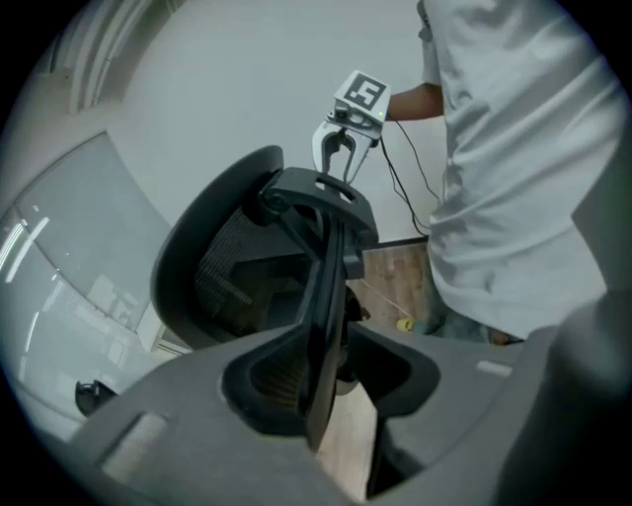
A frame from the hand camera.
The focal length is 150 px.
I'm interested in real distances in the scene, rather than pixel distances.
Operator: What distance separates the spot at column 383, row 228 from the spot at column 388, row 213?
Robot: approximately 14.9 centimeters
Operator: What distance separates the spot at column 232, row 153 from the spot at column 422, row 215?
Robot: approximately 156.3 centimeters
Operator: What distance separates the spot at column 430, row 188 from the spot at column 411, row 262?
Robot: approximately 60.4 centimeters
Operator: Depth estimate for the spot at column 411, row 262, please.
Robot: approximately 114.1 centimeters
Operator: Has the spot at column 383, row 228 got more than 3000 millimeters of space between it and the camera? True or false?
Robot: false
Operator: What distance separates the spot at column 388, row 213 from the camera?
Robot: approximately 111.5 centimeters
